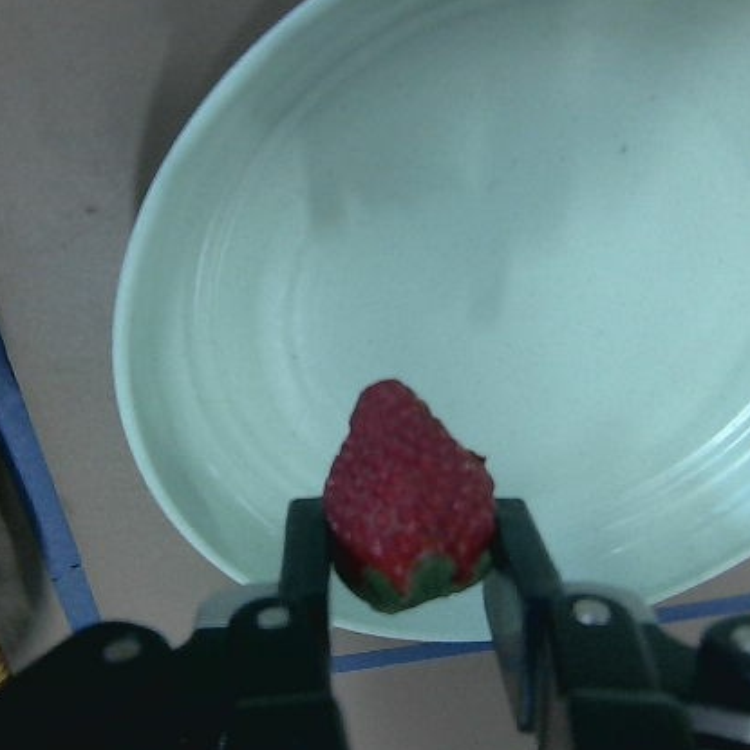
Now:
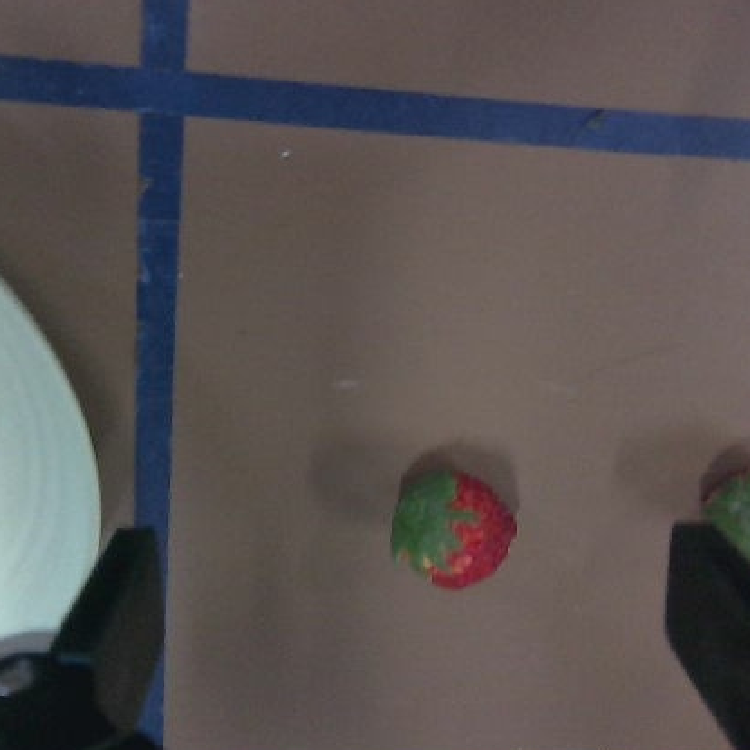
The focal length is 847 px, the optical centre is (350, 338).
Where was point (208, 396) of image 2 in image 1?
out of view
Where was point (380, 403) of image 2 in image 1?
out of view
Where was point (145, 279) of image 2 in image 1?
out of view
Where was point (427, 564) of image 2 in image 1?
out of view
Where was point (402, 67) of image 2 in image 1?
out of view
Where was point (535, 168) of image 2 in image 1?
out of view
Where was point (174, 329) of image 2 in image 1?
out of view
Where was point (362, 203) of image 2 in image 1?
out of view
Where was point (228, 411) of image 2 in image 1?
out of view
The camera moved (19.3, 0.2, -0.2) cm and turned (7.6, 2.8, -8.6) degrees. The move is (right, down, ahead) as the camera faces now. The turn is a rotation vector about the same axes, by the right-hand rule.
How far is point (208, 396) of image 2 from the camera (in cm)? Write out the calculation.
In image 1: out of view, so can't triangulate
Depth ≈ 22.1 cm
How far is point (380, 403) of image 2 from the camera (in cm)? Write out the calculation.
In image 1: out of view, so can't triangulate
Depth ≈ 22.8 cm
